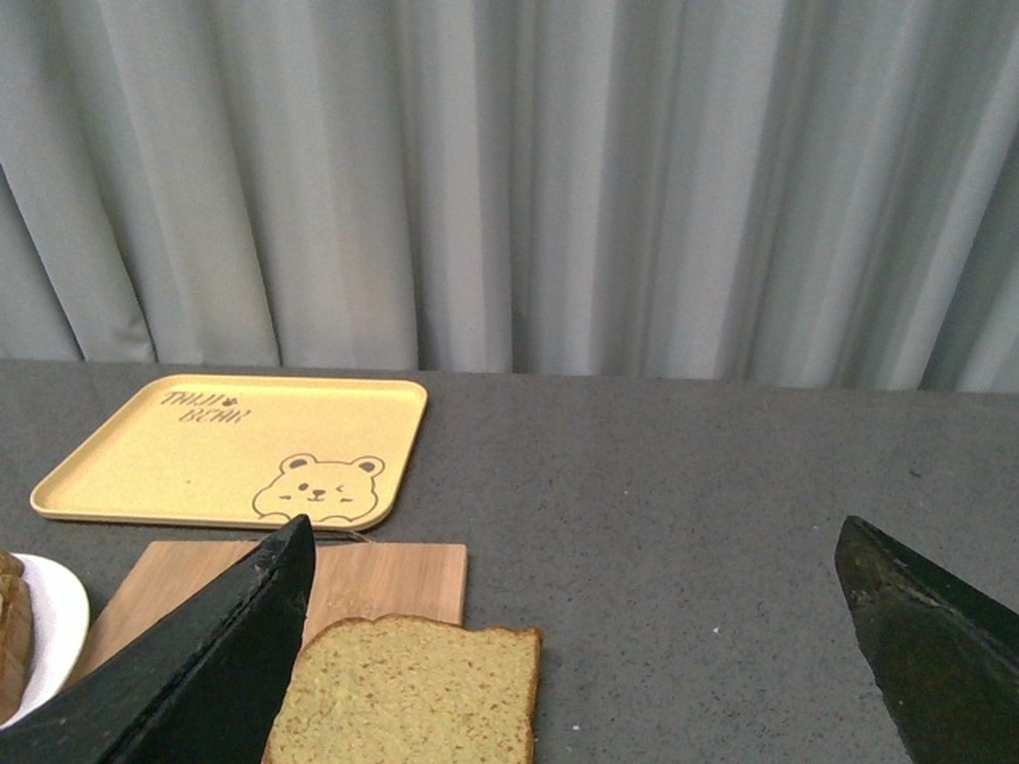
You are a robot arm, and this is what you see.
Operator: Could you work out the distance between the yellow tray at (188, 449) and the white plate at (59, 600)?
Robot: 20.6 cm
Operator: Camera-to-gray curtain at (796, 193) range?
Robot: 65.5 cm
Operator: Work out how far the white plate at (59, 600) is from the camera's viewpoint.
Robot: 40.8 cm
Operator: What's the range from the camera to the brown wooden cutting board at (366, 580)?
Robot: 44.1 cm
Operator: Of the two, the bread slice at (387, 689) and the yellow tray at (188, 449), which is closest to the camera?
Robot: The bread slice
